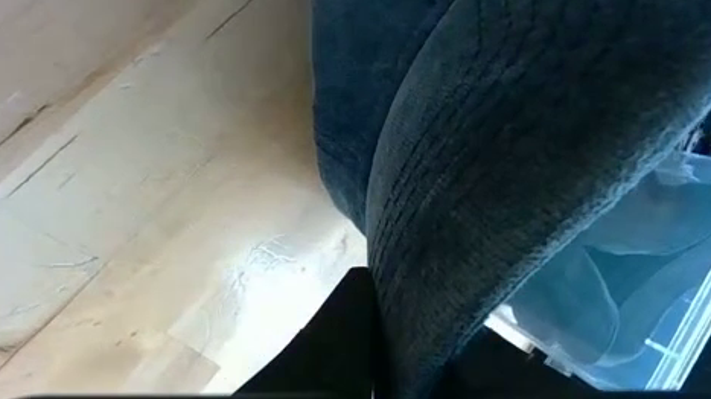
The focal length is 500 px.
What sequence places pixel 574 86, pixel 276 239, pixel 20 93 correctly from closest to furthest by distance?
pixel 574 86, pixel 20 93, pixel 276 239

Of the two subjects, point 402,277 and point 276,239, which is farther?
point 276,239

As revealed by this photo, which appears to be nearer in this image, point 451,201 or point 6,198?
point 451,201

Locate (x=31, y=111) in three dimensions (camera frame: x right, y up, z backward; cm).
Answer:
(-9.2, 2.5, -13.8)

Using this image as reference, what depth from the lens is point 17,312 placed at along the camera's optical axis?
15.4 cm

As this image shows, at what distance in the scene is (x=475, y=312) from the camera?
69mm

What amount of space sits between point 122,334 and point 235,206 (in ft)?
0.21

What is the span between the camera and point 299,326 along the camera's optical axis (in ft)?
0.86

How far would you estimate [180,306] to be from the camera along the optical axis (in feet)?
0.66

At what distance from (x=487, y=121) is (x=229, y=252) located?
0.16 meters

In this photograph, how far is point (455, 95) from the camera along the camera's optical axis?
0.268 ft

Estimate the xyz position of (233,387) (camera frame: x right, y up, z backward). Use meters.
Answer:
(-0.061, -0.094, -0.243)

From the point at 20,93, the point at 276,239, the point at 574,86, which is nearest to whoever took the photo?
the point at 574,86

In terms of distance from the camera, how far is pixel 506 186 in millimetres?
70

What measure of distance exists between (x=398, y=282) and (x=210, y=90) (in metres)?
0.12

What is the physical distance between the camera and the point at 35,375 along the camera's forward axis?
0.17m

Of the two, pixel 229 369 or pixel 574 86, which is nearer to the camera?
pixel 574 86

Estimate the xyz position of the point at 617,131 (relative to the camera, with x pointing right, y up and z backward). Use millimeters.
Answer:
(33, 8, -62)

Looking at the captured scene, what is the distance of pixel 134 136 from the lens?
0.16 metres

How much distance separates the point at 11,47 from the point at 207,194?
0.264 ft

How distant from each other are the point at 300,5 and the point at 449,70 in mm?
124

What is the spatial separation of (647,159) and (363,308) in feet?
0.16

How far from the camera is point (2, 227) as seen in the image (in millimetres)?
143
